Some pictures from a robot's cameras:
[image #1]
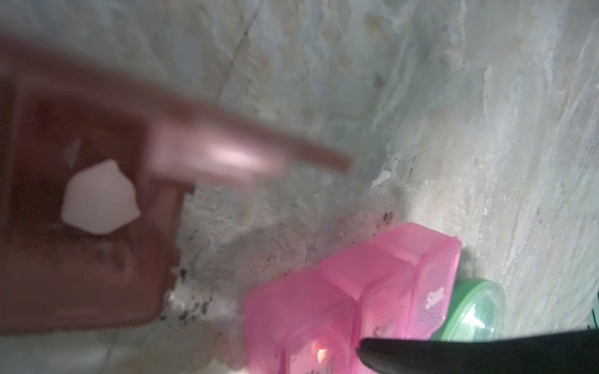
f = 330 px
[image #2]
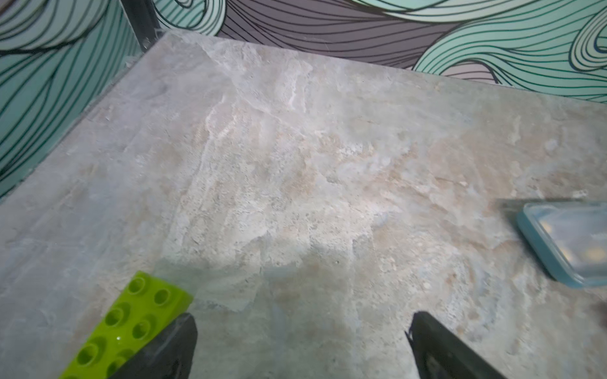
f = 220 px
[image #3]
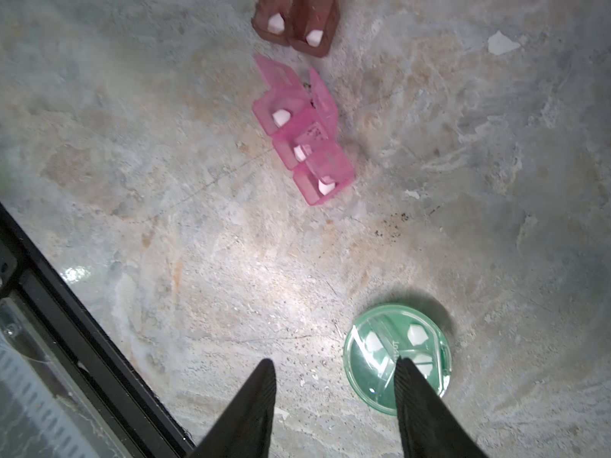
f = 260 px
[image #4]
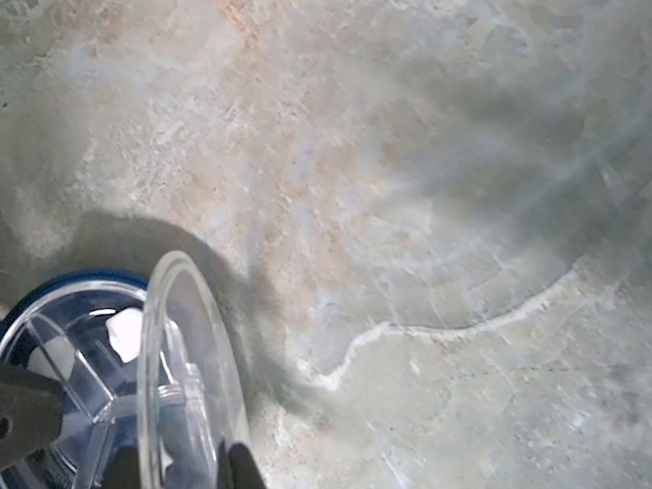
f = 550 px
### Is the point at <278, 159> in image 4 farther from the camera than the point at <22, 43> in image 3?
No.

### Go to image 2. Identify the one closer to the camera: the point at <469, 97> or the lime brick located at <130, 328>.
The lime brick located at <130, 328>.

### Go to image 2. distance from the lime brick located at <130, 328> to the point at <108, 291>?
4.3 cm.

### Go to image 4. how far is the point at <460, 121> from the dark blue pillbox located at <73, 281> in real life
11.4 cm.

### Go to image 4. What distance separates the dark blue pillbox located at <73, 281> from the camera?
15.4 cm.

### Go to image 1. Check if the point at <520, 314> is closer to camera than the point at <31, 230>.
No.

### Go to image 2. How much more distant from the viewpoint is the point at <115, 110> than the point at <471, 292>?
8.4 cm.

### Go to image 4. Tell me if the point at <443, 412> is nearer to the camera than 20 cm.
Yes.

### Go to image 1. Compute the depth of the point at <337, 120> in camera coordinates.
11.1 cm.

